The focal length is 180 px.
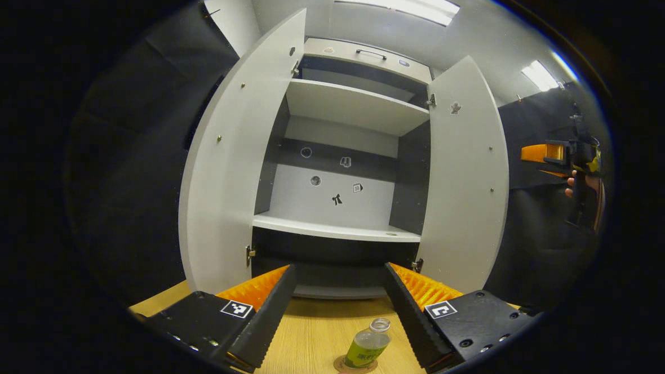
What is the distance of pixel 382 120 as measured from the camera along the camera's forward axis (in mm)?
598

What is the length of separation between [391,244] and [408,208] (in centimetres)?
17.0

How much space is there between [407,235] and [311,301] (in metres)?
0.42

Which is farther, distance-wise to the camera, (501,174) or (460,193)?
(460,193)

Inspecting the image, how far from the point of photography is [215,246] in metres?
0.20

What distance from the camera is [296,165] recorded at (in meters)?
0.66

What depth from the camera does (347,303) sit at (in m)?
0.53

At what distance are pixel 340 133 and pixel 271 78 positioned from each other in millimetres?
431

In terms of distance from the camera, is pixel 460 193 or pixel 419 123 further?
pixel 419 123

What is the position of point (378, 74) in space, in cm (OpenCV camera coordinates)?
(15.1, -45.0, 50.7)

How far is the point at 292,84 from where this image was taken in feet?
1.44

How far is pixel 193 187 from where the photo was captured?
0.477 feet

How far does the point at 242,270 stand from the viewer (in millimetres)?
296

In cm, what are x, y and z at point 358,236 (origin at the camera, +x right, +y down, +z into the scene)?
(6.1, 13.4, 41.5)

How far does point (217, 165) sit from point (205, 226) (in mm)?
84

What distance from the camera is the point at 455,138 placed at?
362 millimetres

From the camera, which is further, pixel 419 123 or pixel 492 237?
pixel 419 123
